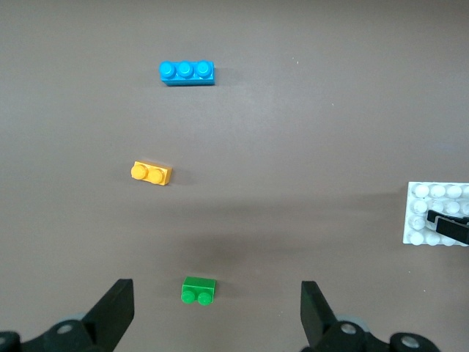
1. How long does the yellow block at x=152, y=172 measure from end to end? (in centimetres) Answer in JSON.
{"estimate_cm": 7.0}
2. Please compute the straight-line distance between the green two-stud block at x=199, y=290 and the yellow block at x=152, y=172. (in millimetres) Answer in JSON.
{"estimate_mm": 242}
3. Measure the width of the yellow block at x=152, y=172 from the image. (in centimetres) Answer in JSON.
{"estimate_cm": 3.5}
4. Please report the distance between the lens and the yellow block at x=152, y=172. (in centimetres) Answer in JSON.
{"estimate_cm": 51.4}
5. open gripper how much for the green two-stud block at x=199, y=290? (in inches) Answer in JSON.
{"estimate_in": 2.5}
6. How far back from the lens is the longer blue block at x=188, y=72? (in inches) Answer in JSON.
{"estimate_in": 19.3}
